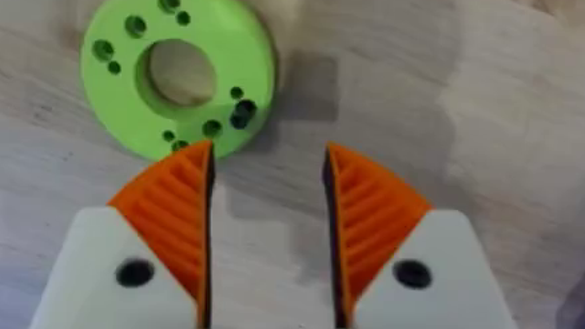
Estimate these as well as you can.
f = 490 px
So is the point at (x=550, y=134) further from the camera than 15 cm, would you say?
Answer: Yes
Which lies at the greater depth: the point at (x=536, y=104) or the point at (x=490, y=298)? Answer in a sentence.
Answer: The point at (x=536, y=104), it's more distant.
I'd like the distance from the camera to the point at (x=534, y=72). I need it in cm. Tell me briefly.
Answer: Estimated at 24.8 cm.
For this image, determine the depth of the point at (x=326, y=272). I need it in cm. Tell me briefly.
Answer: Approximately 29.3 cm.
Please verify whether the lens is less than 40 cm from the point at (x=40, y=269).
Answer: Yes
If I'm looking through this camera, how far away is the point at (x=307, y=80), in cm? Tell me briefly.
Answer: 24.8 cm, roughly.
